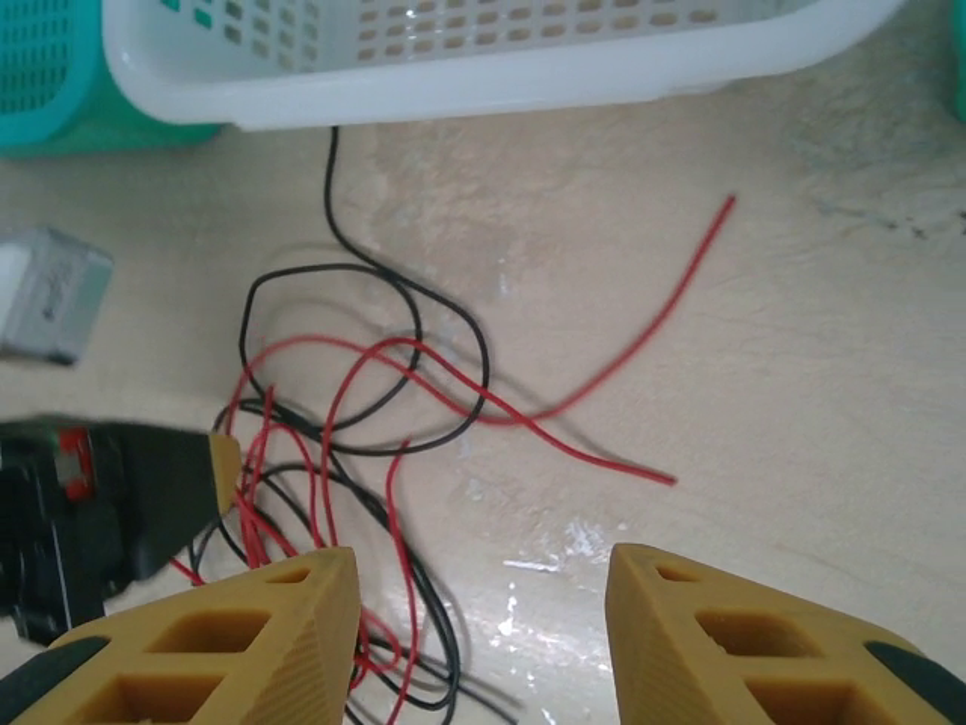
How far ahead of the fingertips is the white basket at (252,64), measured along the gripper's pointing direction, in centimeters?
23.2
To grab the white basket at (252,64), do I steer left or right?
left
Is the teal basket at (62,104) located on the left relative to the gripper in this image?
yes
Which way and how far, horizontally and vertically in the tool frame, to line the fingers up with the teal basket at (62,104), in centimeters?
16.6 to the left, 5.7 up
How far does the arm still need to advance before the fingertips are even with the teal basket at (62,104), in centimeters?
17.9
